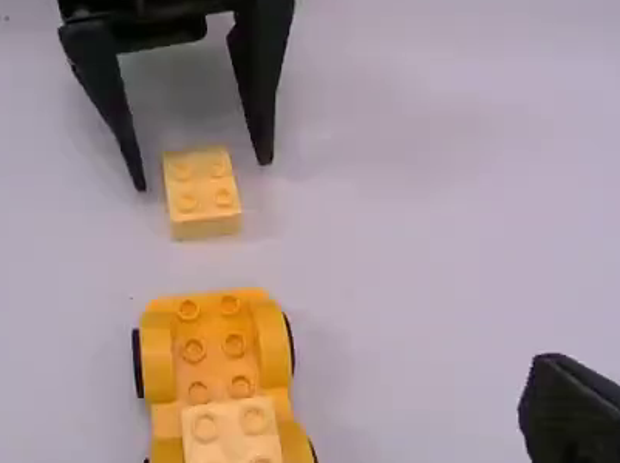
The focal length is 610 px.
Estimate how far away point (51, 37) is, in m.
0.345
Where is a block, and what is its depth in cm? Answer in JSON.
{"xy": [198, 179], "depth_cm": 27.6}
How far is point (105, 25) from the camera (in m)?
0.253
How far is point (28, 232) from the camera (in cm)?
27.7
